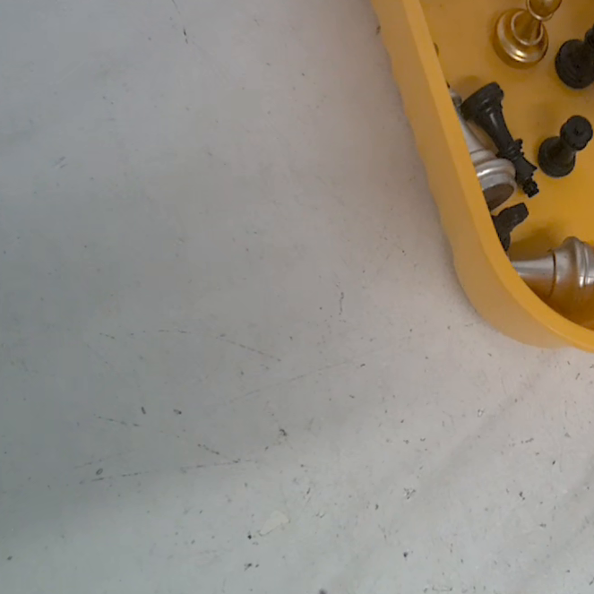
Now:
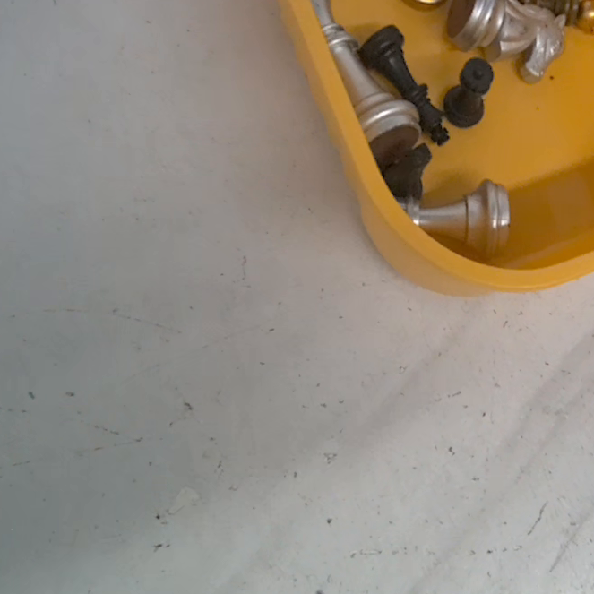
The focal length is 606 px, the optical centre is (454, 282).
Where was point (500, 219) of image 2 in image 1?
[586, 277]
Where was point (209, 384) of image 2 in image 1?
[302, 413]
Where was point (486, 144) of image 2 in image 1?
[569, 198]
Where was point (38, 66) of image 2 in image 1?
[168, 100]
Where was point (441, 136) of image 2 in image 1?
[532, 189]
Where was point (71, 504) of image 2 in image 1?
[171, 518]
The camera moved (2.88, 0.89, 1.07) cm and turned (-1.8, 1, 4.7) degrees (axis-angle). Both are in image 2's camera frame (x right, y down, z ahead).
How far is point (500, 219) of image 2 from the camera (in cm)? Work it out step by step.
Same point in image 1: (586, 277)
Lens distortion: small
Without the rotation = (586, 277) rotated by (1.8, -1, -4.7) degrees = (573, 248)
Shift in x = 573 - 500 = 73 px
Pixels from centre = 573 - 454 = 119 px
Depth = (focal length · move right - pixels from centre · move ahead) / shift = (606 · 2.88 - 119 · 1.07) / 73 = (1745.28 - 127.33) / 73 = 1617.95 / 73 = 22.2 cm
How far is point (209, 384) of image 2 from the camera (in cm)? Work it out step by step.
Same point in image 1: (302, 413)
Lens distortion: small, but non-square pixels can throw off triangulation
Depth by eye ≈ 20.4 cm
